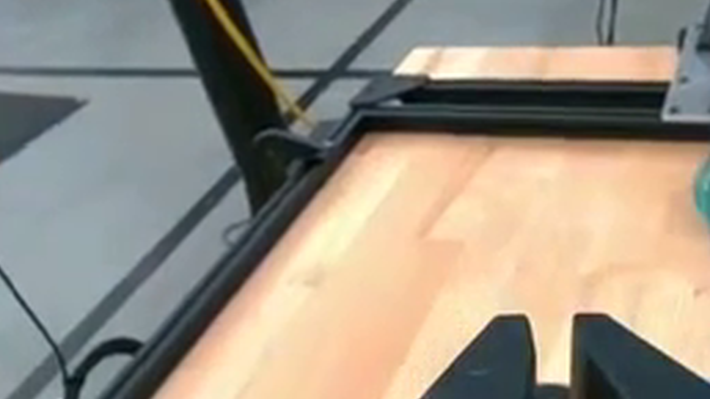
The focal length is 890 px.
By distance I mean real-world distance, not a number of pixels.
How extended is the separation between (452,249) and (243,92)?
117.7 cm

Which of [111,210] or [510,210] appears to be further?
[111,210]

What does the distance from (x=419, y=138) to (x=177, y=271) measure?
1.597 m

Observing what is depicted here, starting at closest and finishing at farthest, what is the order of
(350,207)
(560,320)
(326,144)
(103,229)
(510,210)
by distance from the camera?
(560,320), (510,210), (350,207), (326,144), (103,229)

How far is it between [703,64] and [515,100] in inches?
6.80

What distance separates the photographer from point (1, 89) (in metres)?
3.675

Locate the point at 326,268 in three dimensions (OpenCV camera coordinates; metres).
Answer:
(-0.020, 0.053, 0.689)

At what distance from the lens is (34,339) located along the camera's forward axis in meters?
2.236

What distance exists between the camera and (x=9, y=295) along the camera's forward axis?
2.435 meters

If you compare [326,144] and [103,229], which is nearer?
[326,144]

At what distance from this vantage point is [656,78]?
81.2 centimetres

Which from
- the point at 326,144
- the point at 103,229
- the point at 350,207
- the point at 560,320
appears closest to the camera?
the point at 560,320

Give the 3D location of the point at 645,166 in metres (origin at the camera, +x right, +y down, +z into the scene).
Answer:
(0.237, -0.027, 0.704)

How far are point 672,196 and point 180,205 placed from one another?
2.083 m

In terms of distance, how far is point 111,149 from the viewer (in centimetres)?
300.9

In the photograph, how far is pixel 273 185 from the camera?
0.821 m

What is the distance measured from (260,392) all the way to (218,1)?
996mm

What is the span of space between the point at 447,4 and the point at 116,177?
1418 mm

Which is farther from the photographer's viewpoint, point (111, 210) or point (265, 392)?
point (111, 210)

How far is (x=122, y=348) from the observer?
5.294ft

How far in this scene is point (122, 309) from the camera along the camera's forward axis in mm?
2241

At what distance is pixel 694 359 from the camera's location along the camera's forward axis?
0.522 metres

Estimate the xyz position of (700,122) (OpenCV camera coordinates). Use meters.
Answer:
(0.285, -0.064, 0.708)
